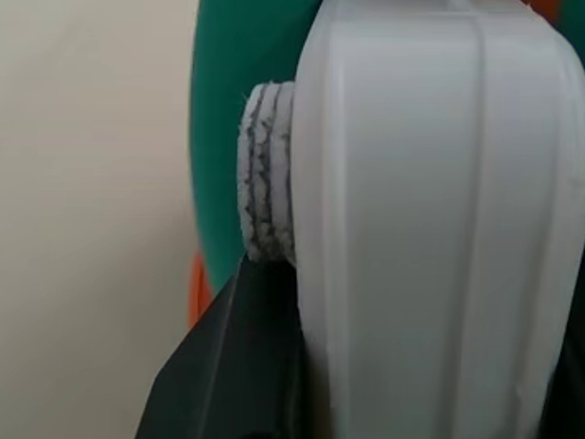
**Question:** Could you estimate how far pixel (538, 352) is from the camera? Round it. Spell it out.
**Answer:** six centimetres

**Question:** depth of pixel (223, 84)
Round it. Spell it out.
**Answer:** eight centimetres

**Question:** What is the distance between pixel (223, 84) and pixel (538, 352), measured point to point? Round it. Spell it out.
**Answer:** five centimetres

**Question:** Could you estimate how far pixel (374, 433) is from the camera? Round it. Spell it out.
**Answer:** six centimetres

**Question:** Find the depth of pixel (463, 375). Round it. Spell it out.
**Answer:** six centimetres

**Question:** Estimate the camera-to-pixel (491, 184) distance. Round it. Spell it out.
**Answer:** six centimetres

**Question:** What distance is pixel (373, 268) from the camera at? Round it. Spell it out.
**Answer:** six centimetres

